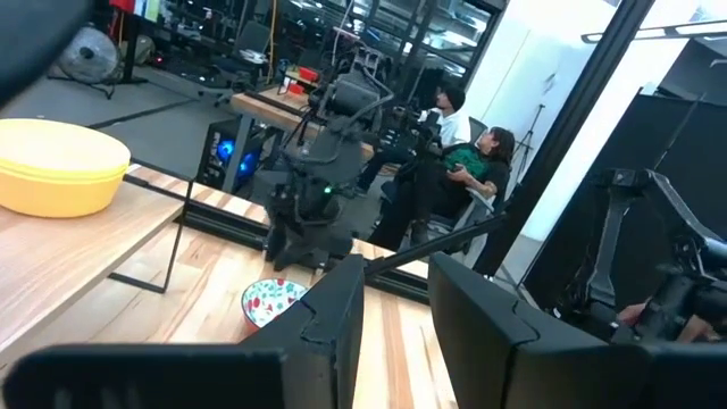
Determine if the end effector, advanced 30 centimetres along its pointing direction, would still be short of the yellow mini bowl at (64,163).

No

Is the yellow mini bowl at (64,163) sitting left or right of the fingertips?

Left!

